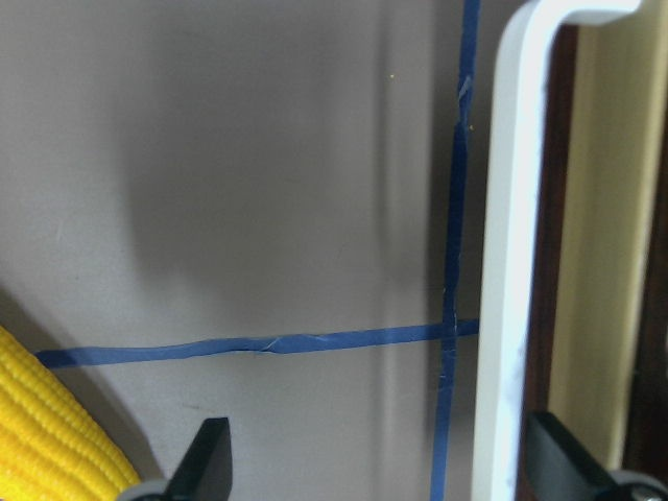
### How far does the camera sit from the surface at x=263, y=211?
25.6 centimeters

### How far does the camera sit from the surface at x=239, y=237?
25.5 centimeters

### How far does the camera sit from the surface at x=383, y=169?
27.1 centimeters

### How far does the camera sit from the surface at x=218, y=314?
25.9 centimeters

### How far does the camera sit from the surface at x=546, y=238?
17.6 centimeters

